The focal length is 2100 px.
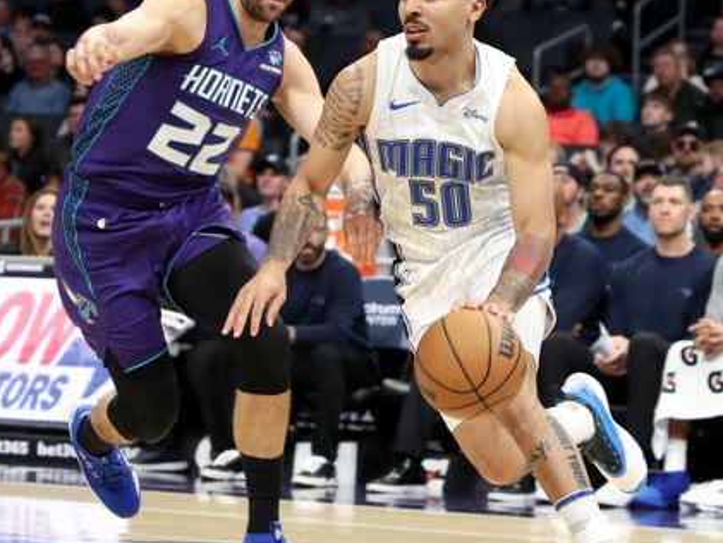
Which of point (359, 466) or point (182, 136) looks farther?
point (359, 466)

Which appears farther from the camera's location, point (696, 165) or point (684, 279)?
point (696, 165)

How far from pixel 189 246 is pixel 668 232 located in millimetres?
4665

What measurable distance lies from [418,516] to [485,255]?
3325mm

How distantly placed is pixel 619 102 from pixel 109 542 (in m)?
8.17

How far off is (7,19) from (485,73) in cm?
1347

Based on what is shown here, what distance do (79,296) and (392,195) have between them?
125cm

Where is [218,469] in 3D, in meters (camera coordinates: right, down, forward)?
(-0.73, 1.01, 10.69)

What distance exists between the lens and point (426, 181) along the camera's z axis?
5.75m

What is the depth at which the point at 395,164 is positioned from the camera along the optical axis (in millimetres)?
5754

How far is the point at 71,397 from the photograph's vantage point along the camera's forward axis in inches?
429

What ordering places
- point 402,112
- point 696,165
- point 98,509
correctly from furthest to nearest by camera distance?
point 696,165 → point 98,509 → point 402,112

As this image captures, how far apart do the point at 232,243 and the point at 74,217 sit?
1.70ft

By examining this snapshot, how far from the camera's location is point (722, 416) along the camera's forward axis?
9.92m

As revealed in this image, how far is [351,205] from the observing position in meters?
6.10

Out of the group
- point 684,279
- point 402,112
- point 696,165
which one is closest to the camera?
point 402,112

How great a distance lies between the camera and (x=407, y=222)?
231 inches

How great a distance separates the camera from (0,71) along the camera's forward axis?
17.6 metres

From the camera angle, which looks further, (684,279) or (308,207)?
(684,279)

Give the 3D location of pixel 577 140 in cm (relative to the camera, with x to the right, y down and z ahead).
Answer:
(142, -86, 1380)

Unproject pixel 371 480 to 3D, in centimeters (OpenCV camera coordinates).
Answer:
(5, 111, 1118)

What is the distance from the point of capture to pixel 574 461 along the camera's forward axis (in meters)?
5.65

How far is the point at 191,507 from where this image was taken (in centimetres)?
893
